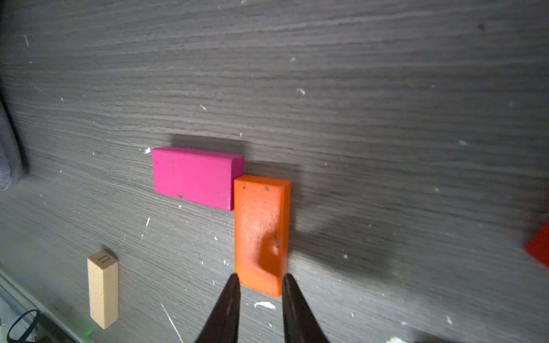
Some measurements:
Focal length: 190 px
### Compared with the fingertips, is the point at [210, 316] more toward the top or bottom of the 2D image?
bottom

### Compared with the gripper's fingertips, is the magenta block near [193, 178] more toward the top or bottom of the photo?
top

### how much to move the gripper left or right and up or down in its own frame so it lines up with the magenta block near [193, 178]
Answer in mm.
43 to the left / 34 up

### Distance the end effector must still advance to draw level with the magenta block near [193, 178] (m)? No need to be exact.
0.04

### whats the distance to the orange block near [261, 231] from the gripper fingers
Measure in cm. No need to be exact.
2

